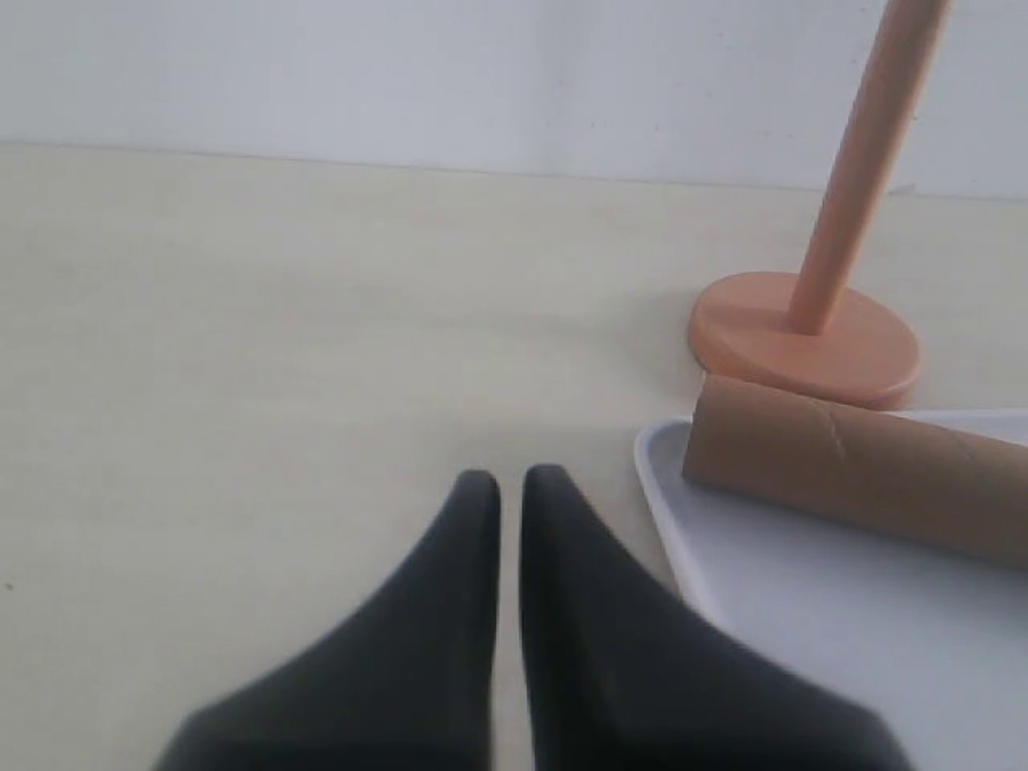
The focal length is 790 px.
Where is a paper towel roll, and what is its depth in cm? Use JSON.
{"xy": [890, 474], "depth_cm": 32.9}
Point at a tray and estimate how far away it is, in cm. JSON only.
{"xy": [911, 630], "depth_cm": 31.6}
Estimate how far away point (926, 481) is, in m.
0.326
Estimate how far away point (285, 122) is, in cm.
65.5
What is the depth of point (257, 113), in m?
0.650
